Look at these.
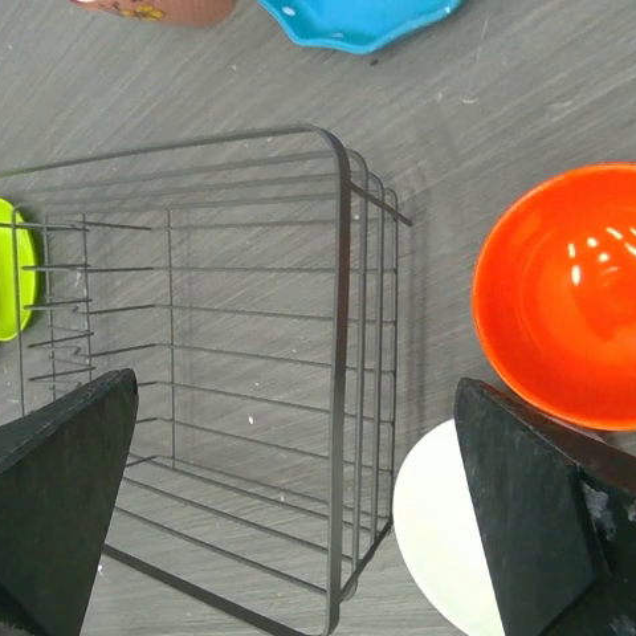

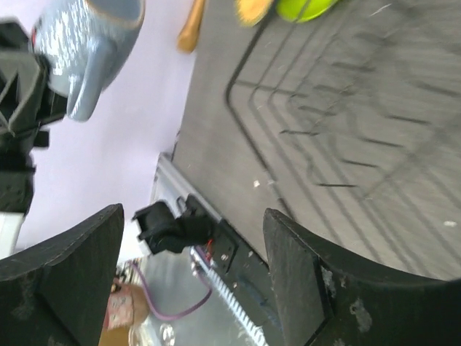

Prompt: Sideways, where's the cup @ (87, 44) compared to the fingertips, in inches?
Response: 2.8 inches left

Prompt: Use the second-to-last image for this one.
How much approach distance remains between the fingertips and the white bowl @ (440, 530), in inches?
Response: 0.9 inches

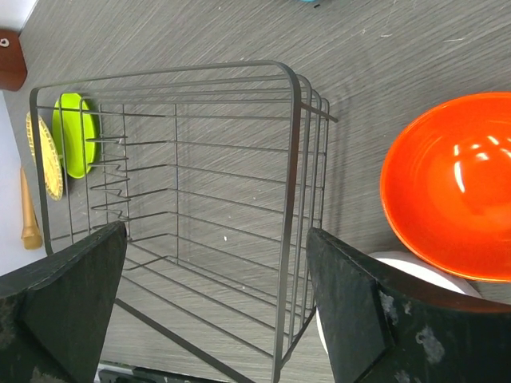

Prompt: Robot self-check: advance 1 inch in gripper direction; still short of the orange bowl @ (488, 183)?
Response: yes

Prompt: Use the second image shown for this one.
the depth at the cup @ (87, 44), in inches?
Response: 8.1 inches

